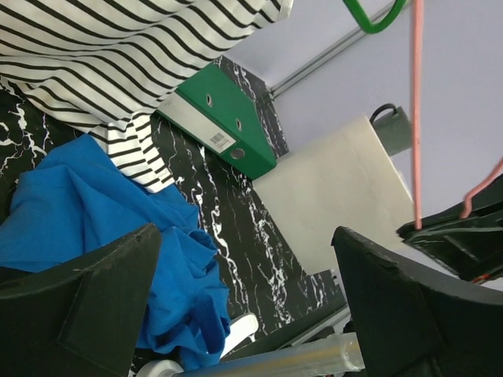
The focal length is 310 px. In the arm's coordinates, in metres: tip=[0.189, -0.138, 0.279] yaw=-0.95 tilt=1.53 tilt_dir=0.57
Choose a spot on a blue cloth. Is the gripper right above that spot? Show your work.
Blue cloth: pixel (74, 204)
Spot straight below the gripper: (40, 322)
Offset right in the picture: about -0.020 m, after correcting for the viewing angle (in raw pixels, the point is right of the landing spot)
Offset up in the picture: about 0.116 m
Picture right, in the arm's axes = (cos(yaw), sin(yaw)) = (cos(-0.95), sin(-0.95)) = (0.582, -0.813)
Picture up, in the arm's axes = (-sin(yaw), cos(yaw)) = (0.813, 0.582)
Move = offset right * picture right + offset up * picture up = -0.020 * (0.582, -0.813) + 0.116 * (0.813, 0.582) = (0.083, 0.084) m
New position = tip + move = (0.189, -0.138) + (0.083, 0.084) = (0.272, -0.054) m
Distance to move = sqrt(0.083^2 + 0.084^2) = 0.118 m
Lined up (within 0.02 m)? 0.118 >= 0.02, so no
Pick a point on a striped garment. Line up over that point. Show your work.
Striped garment: pixel (97, 63)
Spot straight below the gripper: (40, 322)
Offset right in the picture: about -0.073 m, after correcting for the viewing angle (in raw pixels, the point is right of the landing spot)
Offset up in the picture: about 0.259 m
Picture right, in the arm's axes = (cos(yaw), sin(yaw)) = (cos(-0.95), sin(-0.95)) = (0.582, -0.813)
Picture up, in the arm's axes = (-sin(yaw), cos(yaw)) = (0.813, 0.582)
Move = offset right * picture right + offset up * picture up = -0.073 * (0.582, -0.813) + 0.259 * (0.813, 0.582) = (0.168, 0.210) m
New position = tip + move = (0.189, -0.138) + (0.168, 0.210) = (0.357, 0.072) m
Distance to move = sqrt(0.168^2 + 0.210^2) = 0.269 m
Lined up before the move (within 0.02 m)? 0.269 >= 0.02, so no
